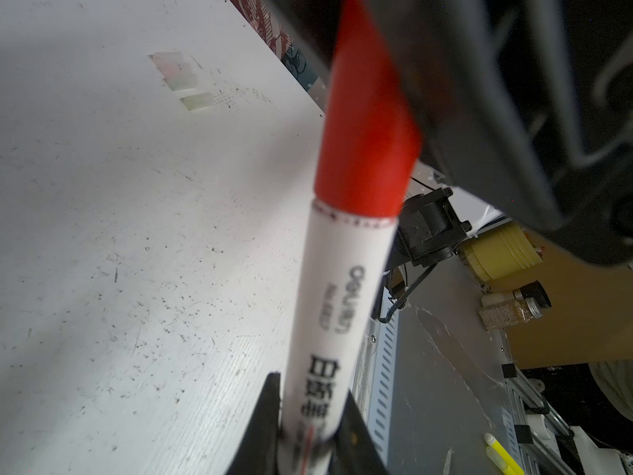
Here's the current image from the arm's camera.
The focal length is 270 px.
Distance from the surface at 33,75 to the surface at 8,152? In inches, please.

3.2 inches

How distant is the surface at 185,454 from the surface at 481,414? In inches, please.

20.5 inches

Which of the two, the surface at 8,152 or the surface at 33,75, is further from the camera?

the surface at 33,75

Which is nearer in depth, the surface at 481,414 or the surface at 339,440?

the surface at 339,440

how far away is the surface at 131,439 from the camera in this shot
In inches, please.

7.0 inches

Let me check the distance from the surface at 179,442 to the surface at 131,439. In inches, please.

1.3 inches

